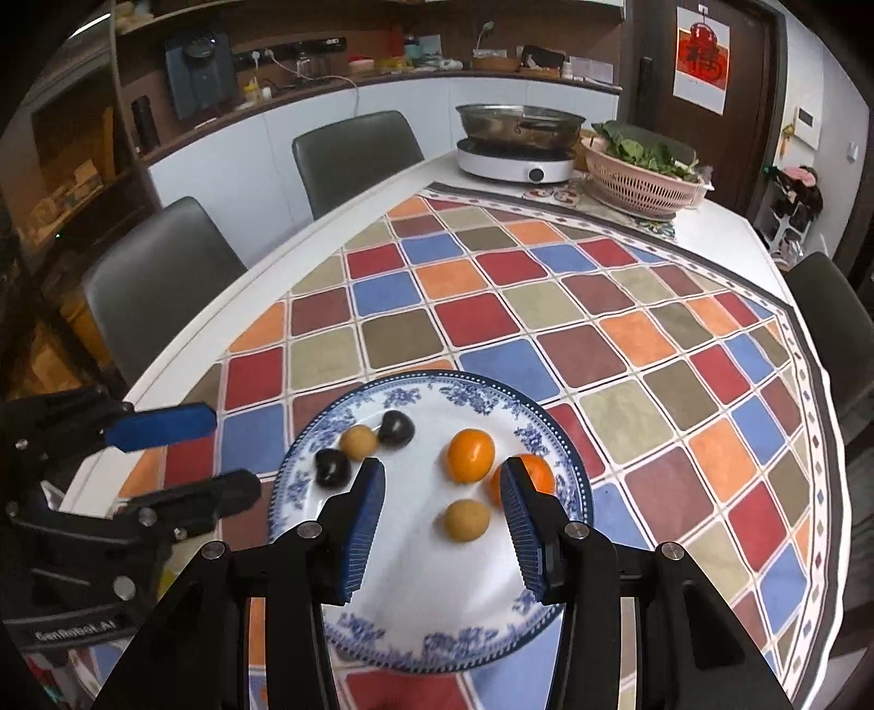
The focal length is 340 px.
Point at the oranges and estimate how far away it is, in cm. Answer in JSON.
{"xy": [471, 455], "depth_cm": 20.8}
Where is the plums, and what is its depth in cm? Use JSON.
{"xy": [332, 468], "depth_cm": 20.8}
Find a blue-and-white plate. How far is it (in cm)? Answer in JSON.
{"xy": [437, 645], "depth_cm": 14.8}
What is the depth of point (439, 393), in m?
0.259
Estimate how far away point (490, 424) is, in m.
0.243
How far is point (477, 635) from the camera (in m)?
0.151
